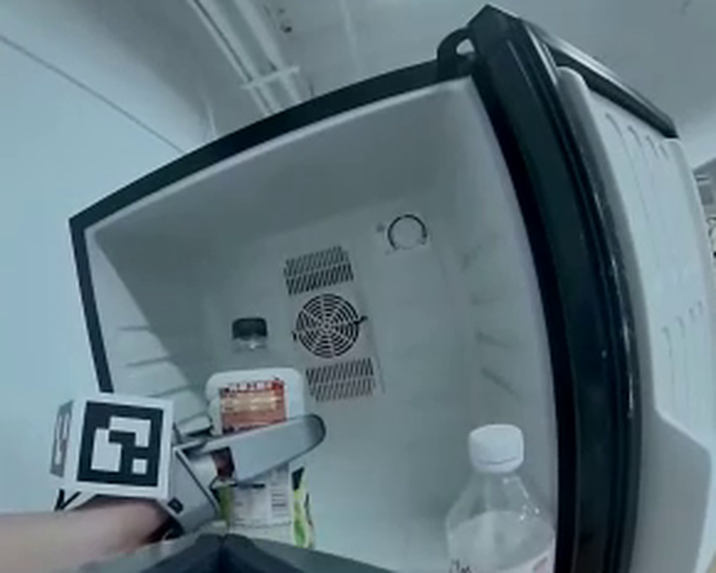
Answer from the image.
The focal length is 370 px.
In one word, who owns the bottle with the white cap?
Unknown
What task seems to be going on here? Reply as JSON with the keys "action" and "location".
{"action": "placing or picking up an item with a gripper", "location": "open mini fridge"}
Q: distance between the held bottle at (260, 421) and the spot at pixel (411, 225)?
about 30.9 cm
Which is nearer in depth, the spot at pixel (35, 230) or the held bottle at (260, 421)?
the held bottle at (260, 421)
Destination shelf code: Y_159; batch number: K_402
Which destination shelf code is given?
The destination shelf code is Y_159.
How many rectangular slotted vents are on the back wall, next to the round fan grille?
Two vents
